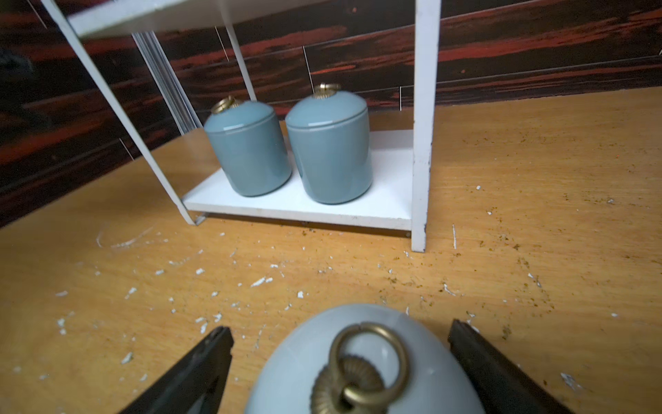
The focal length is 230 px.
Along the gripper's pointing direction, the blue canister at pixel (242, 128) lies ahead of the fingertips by 17.2 centimeters.
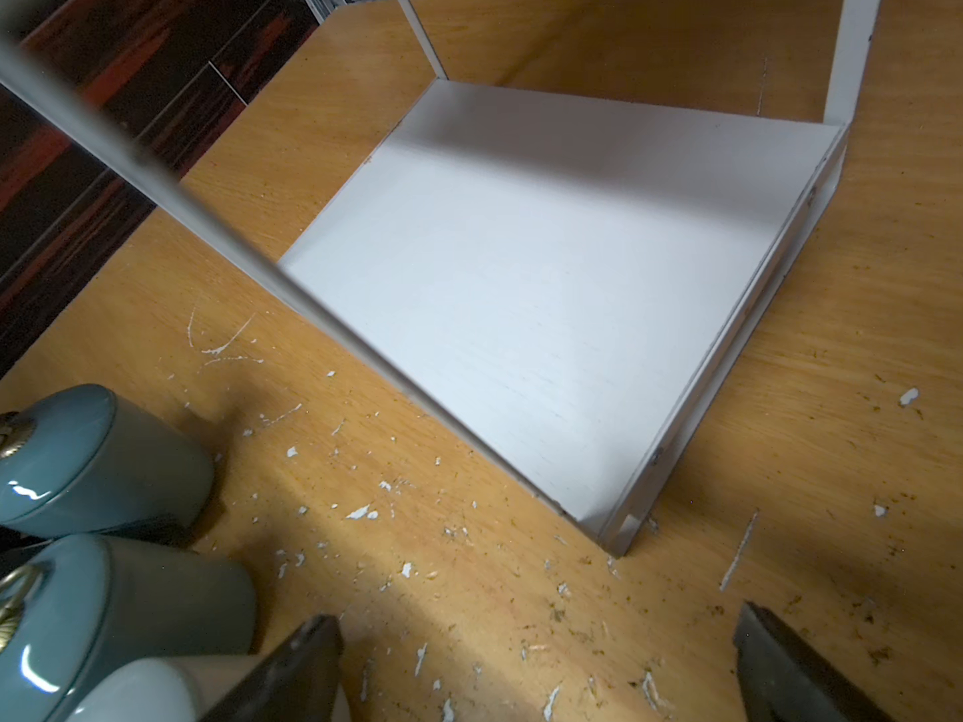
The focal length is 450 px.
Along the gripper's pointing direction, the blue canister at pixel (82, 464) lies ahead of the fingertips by 11.8 centimeters.
